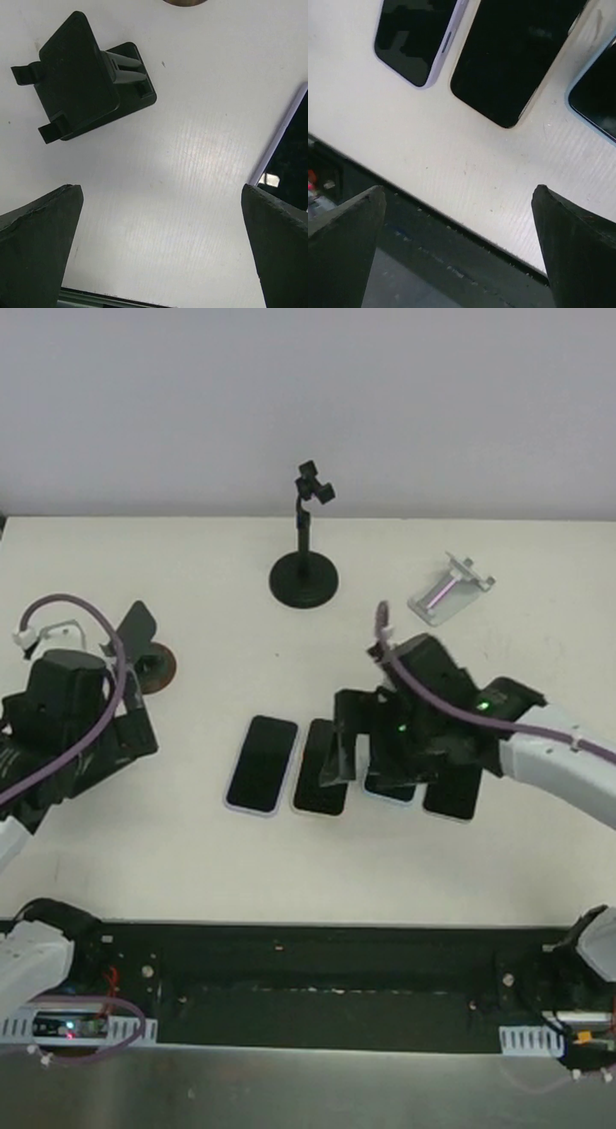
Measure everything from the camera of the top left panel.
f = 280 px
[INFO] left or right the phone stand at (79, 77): Left
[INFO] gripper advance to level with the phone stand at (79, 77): 0.090 m
